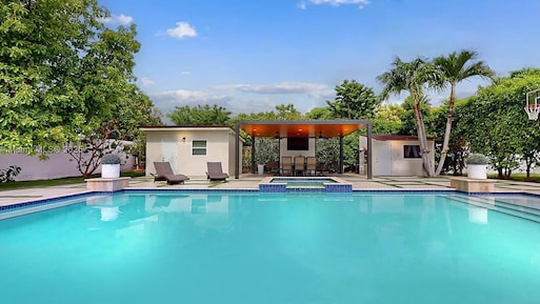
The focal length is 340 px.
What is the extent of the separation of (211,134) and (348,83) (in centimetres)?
1651

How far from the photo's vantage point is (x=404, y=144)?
1700 centimetres

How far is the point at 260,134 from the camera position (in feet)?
60.5

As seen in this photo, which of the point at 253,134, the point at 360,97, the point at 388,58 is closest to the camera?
the point at 388,58

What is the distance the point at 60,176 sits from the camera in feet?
54.3

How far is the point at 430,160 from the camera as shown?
52.0 feet

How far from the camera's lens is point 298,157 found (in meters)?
16.8

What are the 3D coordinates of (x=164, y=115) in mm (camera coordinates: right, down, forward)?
(-9993, -3527, 32470)

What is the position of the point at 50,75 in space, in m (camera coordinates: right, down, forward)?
(-7.59, -2.66, 11.96)

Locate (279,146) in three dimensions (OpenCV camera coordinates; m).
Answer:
(0.58, -0.32, 19.79)

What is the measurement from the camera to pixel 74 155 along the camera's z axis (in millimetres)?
17049

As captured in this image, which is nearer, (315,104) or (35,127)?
(35,127)

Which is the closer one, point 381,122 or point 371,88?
point 381,122

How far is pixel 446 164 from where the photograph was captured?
57.7 feet

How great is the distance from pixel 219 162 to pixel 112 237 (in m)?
9.83

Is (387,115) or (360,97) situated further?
(387,115)

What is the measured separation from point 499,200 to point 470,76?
736 centimetres

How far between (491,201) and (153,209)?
8507 mm

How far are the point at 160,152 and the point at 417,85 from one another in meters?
12.5

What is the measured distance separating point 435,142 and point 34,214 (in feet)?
57.0

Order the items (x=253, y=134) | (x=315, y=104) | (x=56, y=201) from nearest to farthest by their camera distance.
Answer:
(x=56, y=201) → (x=253, y=134) → (x=315, y=104)

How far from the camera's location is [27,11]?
35.3 feet

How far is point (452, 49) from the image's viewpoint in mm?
13843
